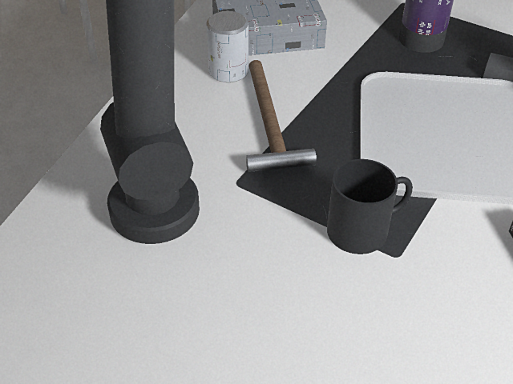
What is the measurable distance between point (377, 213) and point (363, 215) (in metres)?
0.019

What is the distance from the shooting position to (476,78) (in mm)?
1300

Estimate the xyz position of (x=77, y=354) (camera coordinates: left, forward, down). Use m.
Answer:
(0.228, 0.906, 0.207)

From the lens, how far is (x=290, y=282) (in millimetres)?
989

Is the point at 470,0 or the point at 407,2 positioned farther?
the point at 470,0

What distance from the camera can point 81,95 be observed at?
2.468 metres

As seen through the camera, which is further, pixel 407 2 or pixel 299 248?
pixel 407 2

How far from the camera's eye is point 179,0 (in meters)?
2.913

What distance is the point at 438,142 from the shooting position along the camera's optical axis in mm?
1190

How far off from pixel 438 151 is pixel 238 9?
0.482 meters

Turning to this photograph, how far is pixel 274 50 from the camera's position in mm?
1369

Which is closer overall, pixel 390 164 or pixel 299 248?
pixel 299 248

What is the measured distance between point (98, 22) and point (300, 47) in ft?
5.358

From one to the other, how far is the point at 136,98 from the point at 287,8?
58.5 cm

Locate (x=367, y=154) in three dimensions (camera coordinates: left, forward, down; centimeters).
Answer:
(-18.3, 116.9, -6.3)

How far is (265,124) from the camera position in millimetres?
1195

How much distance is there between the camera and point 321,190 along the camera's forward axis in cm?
111.3
